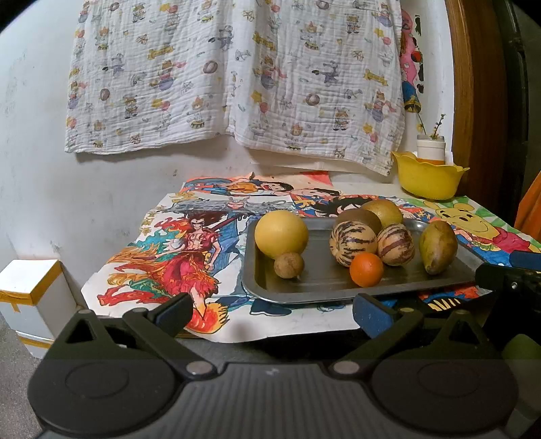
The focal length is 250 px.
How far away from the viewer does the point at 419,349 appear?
0.06 metres

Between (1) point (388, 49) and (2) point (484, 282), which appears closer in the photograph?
(2) point (484, 282)

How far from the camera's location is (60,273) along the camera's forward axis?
2.256 feet

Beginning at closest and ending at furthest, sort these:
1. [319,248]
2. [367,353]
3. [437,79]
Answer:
1. [367,353]
2. [319,248]
3. [437,79]

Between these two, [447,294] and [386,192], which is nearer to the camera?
[447,294]

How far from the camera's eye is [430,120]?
0.61 metres

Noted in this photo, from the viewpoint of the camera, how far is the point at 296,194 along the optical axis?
0.55 metres

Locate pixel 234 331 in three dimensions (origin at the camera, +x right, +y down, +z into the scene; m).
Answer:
(-0.029, 0.075, 0.181)

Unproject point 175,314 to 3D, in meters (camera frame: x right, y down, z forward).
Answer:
(-0.048, 0.040, 0.112)

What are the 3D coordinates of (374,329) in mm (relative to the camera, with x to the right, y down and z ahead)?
(49, 46, 108)

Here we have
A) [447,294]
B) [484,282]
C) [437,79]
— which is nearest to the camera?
[484,282]

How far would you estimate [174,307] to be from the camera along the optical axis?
11.2 centimetres

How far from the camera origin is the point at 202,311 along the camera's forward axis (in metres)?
0.20

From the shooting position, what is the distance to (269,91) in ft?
1.71

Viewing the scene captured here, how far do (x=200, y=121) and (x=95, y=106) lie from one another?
1.084ft

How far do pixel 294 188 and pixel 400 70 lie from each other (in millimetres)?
455

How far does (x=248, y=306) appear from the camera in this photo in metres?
0.20

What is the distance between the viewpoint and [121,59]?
45.4 cm

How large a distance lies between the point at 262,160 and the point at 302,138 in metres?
0.11

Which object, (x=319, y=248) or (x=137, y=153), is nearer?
(x=319, y=248)

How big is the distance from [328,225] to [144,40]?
655 mm

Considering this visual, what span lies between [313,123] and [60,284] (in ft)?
3.36

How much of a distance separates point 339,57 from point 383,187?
377mm
